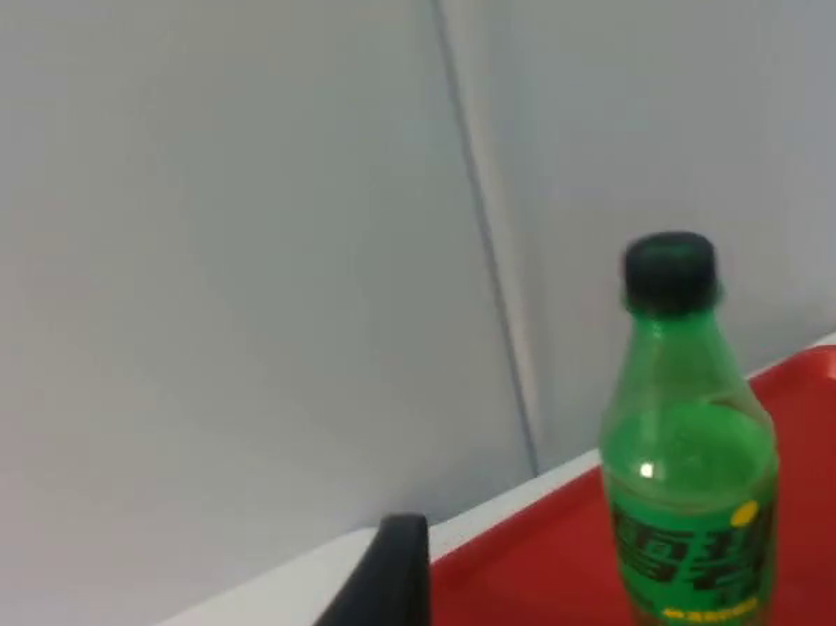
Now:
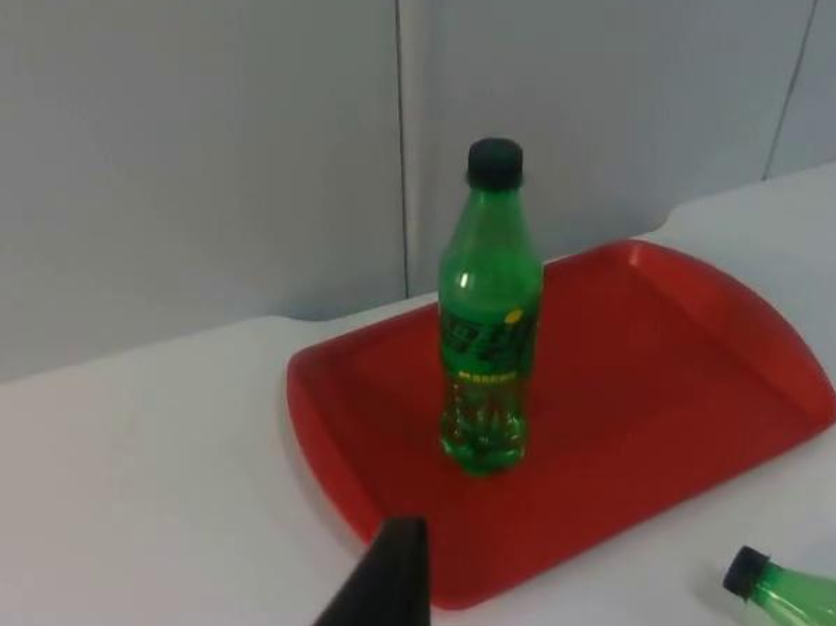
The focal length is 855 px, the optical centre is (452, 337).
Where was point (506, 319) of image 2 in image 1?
[733, 520]
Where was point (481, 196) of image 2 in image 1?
[655, 327]
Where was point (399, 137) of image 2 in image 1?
[491, 271]
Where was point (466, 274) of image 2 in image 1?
[650, 458]
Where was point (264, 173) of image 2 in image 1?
[326, 351]
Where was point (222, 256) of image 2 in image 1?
[289, 468]
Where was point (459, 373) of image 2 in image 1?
[663, 612]
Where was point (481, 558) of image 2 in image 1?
out of view
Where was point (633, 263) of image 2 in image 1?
[835, 376]
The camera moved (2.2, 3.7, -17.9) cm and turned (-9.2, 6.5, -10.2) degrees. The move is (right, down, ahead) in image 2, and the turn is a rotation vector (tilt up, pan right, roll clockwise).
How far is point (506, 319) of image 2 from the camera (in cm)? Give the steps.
In image 1: (733, 520)
Lens distortion: small
Without the rotation = (733, 520) rotated by (9.2, -6.5, 10.2) degrees = (601, 413)
Disparity in x = 601 − 506 = 95 px
Pixels from centre = 601 − 452 = 149 px
Depth = (focal length × move right − pixels from centre × move ahead) ÷ disparity = (855 × 2.2 − 149 × (-17.9)) ÷ 95 = (1881 − (-2667.1)) ÷ 95 = 4548.1 ÷ 95 = 47.9 cm
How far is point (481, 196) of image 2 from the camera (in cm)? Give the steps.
In image 1: (655, 327)
Lens distortion: small
Without the rotation = (655, 327) rotated by (9.2, -6.5, 10.2) degrees = (568, 218)
Disparity in x = 568 − 481 = 87 px
Pixels from centre = 568 − 452 = 116 px
Depth = (focal length × move right − pixels from centre × move ahead) ÷ disparity = (855 × 2.2 − 116 × (-17.9)) ÷ 87 = (1881 − (-2076.4)) ÷ 87 = 3957.4 ÷ 87 = 45.5 cm
